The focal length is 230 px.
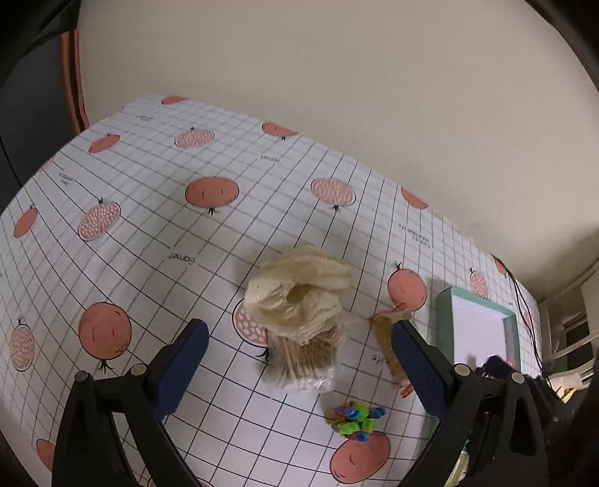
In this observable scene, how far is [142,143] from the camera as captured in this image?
0.992 feet

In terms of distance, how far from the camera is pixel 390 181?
0.40 meters

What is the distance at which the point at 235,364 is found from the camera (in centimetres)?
19.0

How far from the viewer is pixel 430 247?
343 mm

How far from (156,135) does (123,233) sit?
0.737ft

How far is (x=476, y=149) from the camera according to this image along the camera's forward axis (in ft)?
1.03

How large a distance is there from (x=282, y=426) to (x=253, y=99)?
0.56 meters

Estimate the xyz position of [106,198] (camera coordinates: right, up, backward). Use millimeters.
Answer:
(-271, 84, -233)

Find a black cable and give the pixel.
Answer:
(524, 308)

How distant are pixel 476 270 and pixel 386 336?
28.5cm

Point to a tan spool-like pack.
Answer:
[389,348]

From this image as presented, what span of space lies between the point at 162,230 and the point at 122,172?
15.4 centimetres

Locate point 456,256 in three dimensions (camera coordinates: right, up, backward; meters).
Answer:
(0.293, 0.003, -0.355)

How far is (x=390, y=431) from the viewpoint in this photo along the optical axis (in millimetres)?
184

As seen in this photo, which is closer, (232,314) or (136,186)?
(232,314)

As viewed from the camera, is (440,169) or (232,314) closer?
(232,314)

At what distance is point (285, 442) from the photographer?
162 millimetres

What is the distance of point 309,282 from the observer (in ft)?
0.65

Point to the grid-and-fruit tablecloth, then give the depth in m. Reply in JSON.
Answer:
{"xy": [150, 232], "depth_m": 0.230}
